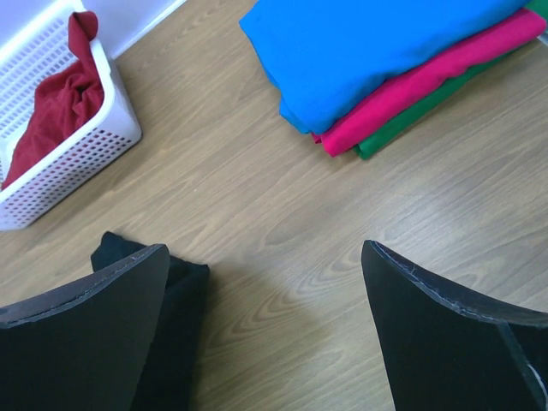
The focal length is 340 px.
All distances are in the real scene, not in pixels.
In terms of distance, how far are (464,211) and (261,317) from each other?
0.795 ft

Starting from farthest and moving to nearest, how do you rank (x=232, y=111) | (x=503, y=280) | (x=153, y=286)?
1. (x=232, y=111)
2. (x=503, y=280)
3. (x=153, y=286)

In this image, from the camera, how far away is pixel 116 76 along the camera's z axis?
0.520m

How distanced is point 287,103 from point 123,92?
12.43 inches

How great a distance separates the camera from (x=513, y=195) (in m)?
0.325

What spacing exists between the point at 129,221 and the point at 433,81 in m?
0.422

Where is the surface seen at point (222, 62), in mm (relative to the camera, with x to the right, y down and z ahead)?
(-80, -216, 502)

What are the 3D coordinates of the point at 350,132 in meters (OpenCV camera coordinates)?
(0.077, -0.077, 0.346)

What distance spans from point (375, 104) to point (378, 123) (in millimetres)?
20

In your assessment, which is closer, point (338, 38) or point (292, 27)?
point (338, 38)

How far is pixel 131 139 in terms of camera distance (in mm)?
498

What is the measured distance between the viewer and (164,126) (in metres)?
0.510

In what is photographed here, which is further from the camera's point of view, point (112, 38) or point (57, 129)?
point (112, 38)

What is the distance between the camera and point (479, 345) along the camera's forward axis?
0.212 ft

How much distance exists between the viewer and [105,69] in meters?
0.430

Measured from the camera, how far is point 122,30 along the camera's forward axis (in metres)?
0.575

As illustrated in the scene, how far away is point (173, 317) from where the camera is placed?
1.310 ft

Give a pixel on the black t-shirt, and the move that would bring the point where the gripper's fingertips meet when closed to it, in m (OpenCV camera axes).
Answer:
(184,292), offset (-0.103, 0.081, 0.253)
